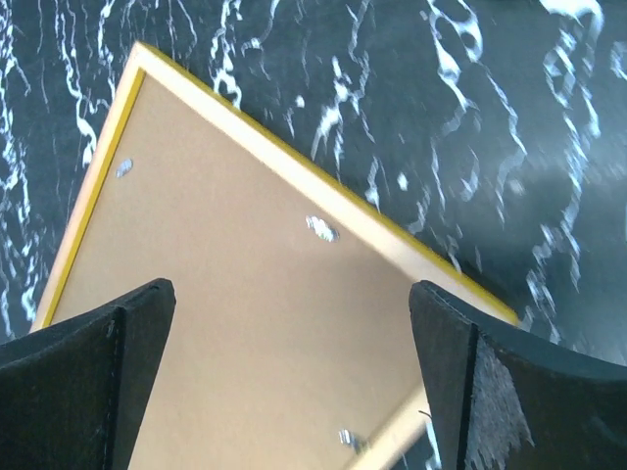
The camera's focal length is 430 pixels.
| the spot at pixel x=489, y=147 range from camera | 235 millimeters |
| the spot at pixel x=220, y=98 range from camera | 315 millimeters |
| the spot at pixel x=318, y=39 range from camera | 278 millimeters |
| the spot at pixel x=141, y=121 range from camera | 358 millimeters |
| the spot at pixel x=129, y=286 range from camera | 381 millimeters |
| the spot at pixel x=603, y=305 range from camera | 215 millimeters |
